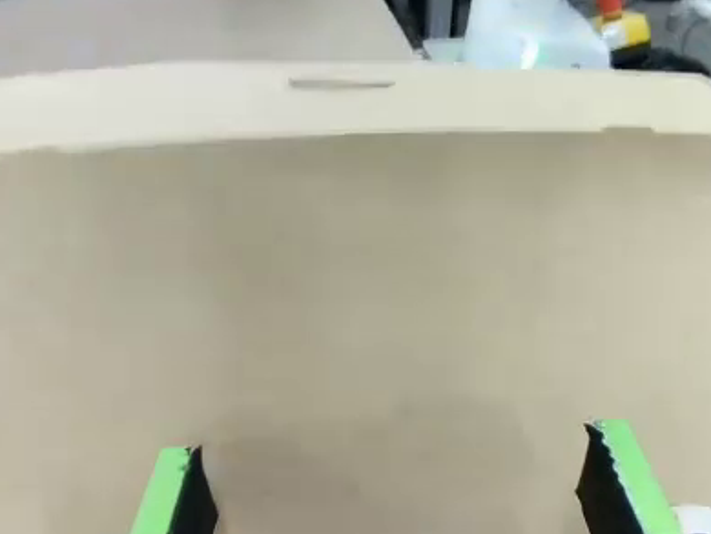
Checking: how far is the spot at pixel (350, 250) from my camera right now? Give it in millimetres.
134 mm

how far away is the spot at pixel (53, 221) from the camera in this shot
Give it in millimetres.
128 mm

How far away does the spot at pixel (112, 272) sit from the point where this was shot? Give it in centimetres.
13.1 cm

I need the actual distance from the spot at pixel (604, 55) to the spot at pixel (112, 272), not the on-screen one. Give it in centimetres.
77.7 cm

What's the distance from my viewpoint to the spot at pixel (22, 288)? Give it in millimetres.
129 mm

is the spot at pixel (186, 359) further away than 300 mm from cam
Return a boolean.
False

